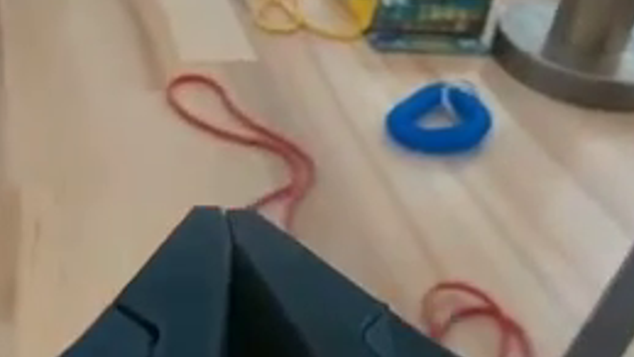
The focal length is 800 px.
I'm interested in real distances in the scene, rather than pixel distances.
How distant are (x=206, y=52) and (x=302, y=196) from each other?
0.392ft

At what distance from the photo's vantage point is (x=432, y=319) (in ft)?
0.996

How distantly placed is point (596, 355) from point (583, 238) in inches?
4.00

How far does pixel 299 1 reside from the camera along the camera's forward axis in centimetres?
48.6

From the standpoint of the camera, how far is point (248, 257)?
0.089 metres

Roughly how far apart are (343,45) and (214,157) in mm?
138

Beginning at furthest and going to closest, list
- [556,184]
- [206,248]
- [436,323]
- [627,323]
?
[556,184]
[436,323]
[627,323]
[206,248]

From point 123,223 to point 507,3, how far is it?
0.952 ft

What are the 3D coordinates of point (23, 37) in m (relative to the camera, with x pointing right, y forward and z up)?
(-0.155, 0.396, 0.074)

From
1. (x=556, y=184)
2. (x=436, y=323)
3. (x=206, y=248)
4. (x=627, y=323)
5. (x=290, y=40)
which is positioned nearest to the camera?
(x=206, y=248)

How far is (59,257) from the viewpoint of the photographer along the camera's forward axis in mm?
285

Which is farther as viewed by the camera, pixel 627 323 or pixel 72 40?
pixel 72 40

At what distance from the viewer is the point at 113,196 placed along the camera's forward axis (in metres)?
0.317

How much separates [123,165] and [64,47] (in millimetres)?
102

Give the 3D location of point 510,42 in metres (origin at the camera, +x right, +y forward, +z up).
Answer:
(0.104, 0.460, 0.076)

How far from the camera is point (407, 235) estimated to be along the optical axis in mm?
337

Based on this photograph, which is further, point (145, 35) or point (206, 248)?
point (145, 35)

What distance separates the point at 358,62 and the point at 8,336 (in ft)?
0.828

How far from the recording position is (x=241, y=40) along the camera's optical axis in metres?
0.436

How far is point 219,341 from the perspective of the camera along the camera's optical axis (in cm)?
7.0

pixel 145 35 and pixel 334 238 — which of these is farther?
pixel 145 35

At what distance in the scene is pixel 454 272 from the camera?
32.6 cm

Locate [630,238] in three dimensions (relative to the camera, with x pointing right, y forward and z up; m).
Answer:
(0.127, 0.365, -0.023)
